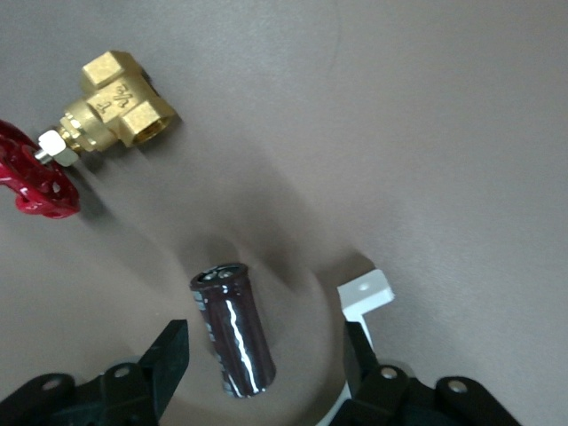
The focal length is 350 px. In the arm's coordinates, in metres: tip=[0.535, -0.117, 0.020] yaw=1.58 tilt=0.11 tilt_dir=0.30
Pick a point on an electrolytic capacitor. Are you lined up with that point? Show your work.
Electrolytic capacitor: at (232, 328)
Spot straight below the gripper: (265, 338)
Offset right in the picture: about -0.015 m
Offset up in the picture: about 0.011 m
Picture right, in the arm's axes = (cos(yaw), sin(yaw)) = (cos(1.58), sin(1.58)) = (-0.009, 1.000)
Picture up, in the arm's axes = (-sin(yaw), cos(yaw)) = (-1.000, -0.009)
Move = offset right * picture right + offset up * picture up = -0.015 * (-0.009, 1.000) + 0.011 * (-1.000, -0.009) = (-0.011, -0.015) m
New position = tip + move = (0.535, -0.117) + (-0.011, -0.015) = (0.524, -0.132) m
Length of the move = sqrt((-0.011)^2 + (-0.015)^2) = 0.019 m
Lined up (within 0.02 m)? 0.019 < 0.02, so yes
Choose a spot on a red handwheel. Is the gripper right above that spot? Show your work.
Red handwheel: at (35, 177)
Spot straight below the gripper: (265, 338)
Offset right in the picture: about -0.091 m
Offset up in the picture: about 0.083 m
Picture right, in the arm's axes = (cos(yaw), sin(yaw)) = (cos(1.58), sin(1.58)) = (-0.009, 1.000)
Picture up, in the arm's axes = (-sin(yaw), cos(yaw)) = (-1.000, -0.009)
Move = offset right * picture right + offset up * picture up = -0.091 * (-0.009, 1.000) + 0.083 * (-1.000, -0.009) = (-0.082, -0.092) m
New position = tip + move = (0.535, -0.117) + (-0.082, -0.092) = (0.453, -0.209) m
Length of the move = sqrt((-0.082)^2 + (-0.092)^2) = 0.123 m
Lined up (within 0.02 m)? 0.123 >= 0.02, so no
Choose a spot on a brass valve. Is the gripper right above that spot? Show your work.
Brass valve: at (121, 102)
Spot straight below the gripper: (265, 338)
Offset right in the picture: about -0.056 m
Offset up in the picture: about 0.113 m
Picture right, in the arm's axes = (cos(yaw), sin(yaw)) = (cos(1.58), sin(1.58)) = (-0.009, 1.000)
Picture up, in the arm's axes = (-sin(yaw), cos(yaw)) = (-1.000, -0.009)
Move = offset right * picture right + offset up * picture up = -0.056 * (-0.009, 1.000) + 0.113 * (-1.000, -0.009) = (-0.112, -0.057) m
New position = tip + move = (0.535, -0.117) + (-0.112, -0.057) = (0.423, -0.174) m
Length of the move = sqrt((-0.112)^2 + (-0.057)^2) = 0.126 m
Lined up (within 0.02 m)? 0.126 >= 0.02, so no
